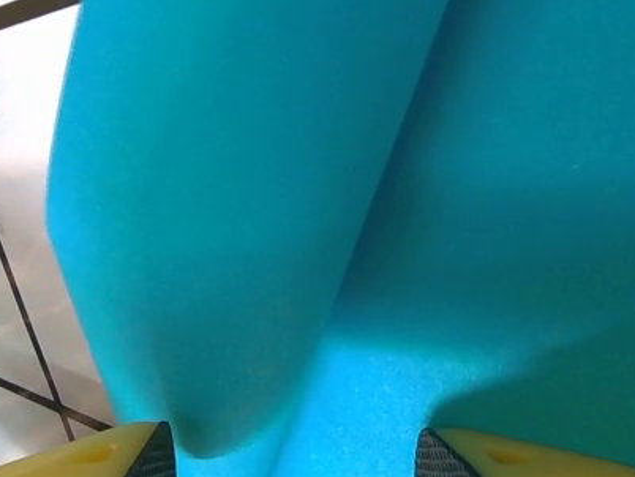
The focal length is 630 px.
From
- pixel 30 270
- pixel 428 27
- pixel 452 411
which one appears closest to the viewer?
pixel 428 27

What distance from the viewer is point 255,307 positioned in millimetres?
84

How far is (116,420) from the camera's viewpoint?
0.153 metres

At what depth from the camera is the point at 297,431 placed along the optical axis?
0.360 ft

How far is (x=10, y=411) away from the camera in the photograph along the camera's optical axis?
0.198m

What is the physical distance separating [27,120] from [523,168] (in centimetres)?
10.0

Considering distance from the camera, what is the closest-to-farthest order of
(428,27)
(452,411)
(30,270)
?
(428,27), (452,411), (30,270)

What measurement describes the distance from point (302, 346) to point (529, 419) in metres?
0.032

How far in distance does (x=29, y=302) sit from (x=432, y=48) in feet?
0.424

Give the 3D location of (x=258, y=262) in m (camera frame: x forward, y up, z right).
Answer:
(0.080, -0.003, -0.008)

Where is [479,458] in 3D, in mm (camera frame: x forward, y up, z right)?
(77, -27, 20)

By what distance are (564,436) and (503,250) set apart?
0.025m

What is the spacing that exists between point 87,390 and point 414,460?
0.095 meters

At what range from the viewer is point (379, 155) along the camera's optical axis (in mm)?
75

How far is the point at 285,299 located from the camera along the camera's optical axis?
8.4 centimetres

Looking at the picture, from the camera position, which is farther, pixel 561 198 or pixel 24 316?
pixel 24 316

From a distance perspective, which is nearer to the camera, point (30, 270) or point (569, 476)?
point (569, 476)

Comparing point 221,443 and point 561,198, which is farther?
point 221,443

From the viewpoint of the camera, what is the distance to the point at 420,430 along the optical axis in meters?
0.093

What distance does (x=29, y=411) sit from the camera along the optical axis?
0.615ft

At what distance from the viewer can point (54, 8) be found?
10.5cm

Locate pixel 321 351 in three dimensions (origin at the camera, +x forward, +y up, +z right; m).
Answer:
(0.098, -0.018, 0.001)
